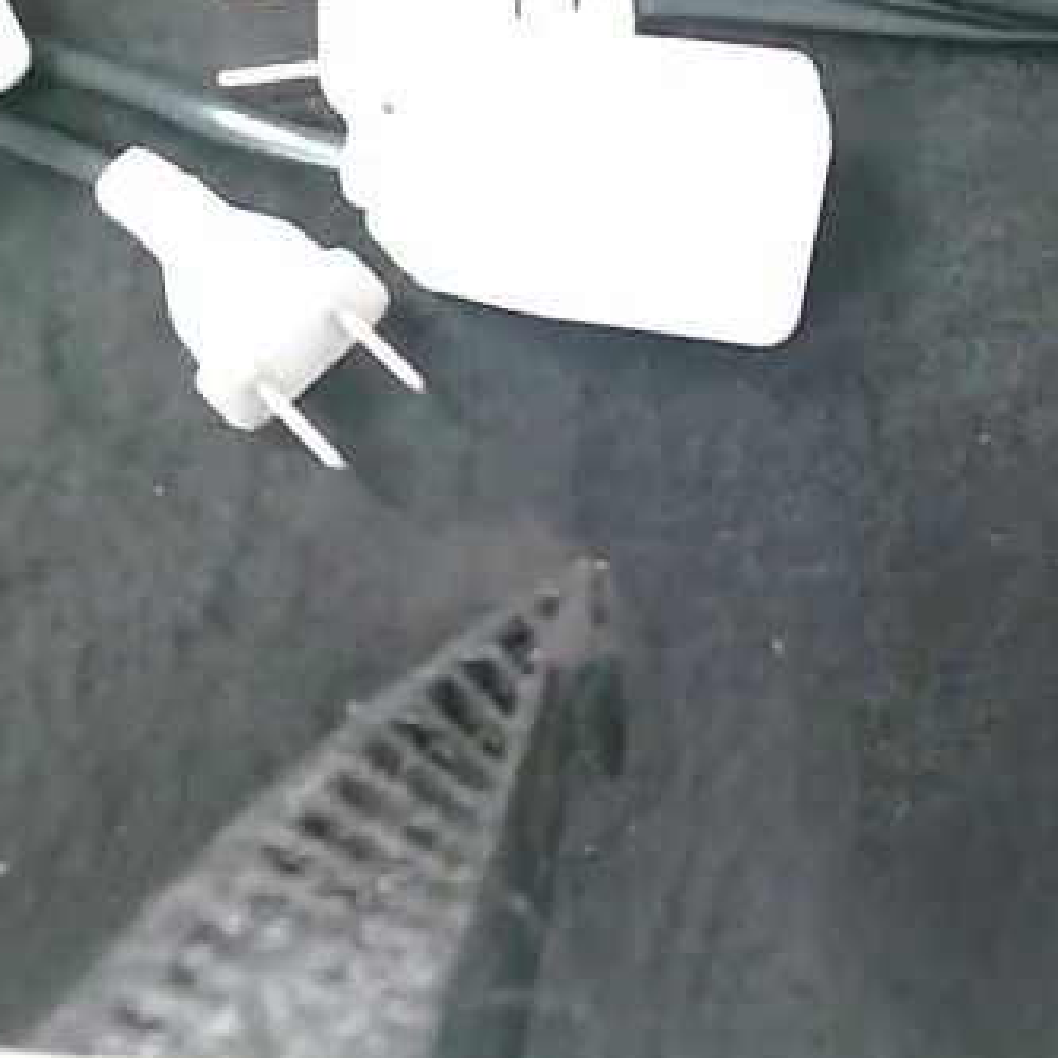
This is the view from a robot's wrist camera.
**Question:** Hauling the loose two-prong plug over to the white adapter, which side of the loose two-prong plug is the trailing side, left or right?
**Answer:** left

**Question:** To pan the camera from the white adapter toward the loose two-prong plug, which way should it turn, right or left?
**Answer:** left

